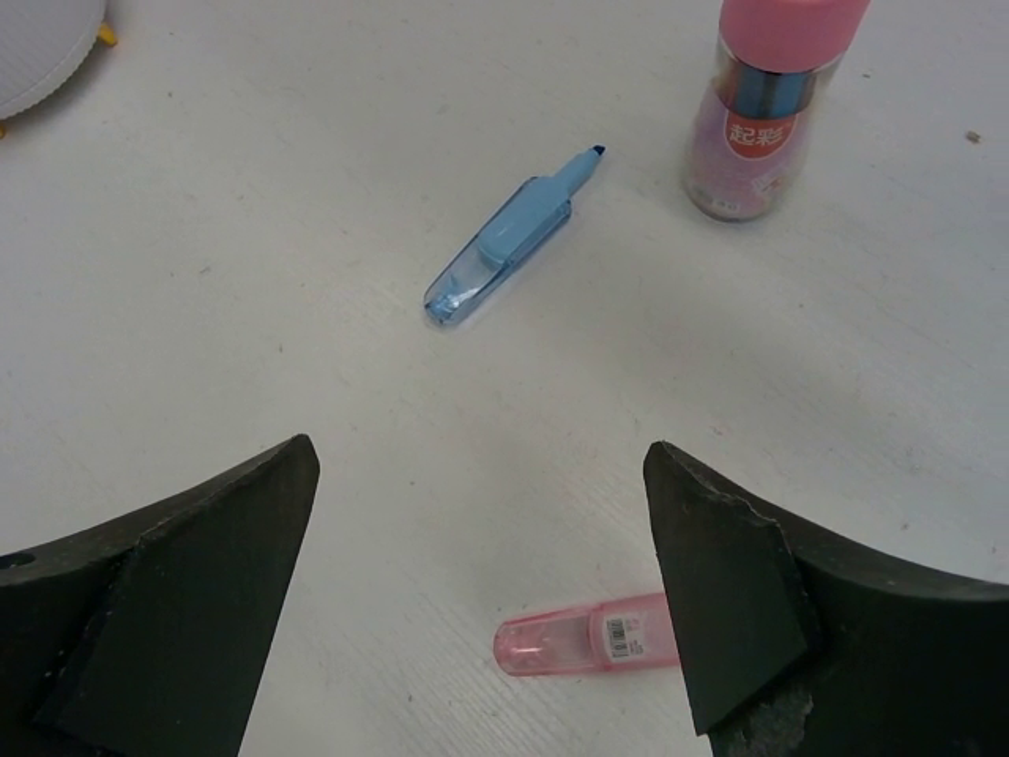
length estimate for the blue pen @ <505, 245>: 11.8 cm
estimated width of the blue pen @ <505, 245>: 2.6 cm
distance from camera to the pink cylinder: 21.5 cm
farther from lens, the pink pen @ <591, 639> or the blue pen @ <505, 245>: The blue pen
